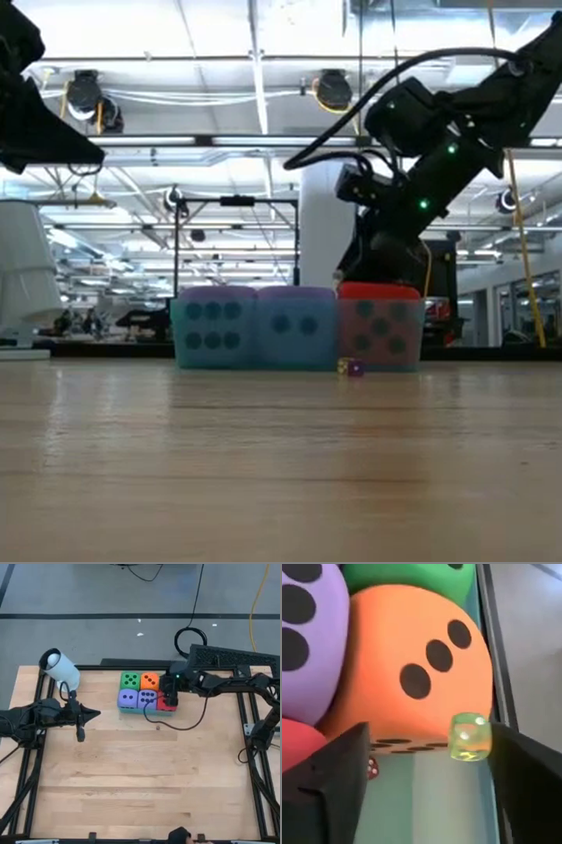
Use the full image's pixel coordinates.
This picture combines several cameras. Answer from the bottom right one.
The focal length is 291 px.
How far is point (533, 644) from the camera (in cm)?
182.6
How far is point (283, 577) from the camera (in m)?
0.11
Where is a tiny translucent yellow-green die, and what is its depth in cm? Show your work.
Location: (471, 739)
Edge pixels: (470, 713), (470, 761)
Apparent span = 761 − 713 = 48 px
True span ≈ 1.7 cm
Depth = focal length × true span / apparent span = 291 × 1.7 / 48 = 10.3 cm
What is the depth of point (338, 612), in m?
0.12
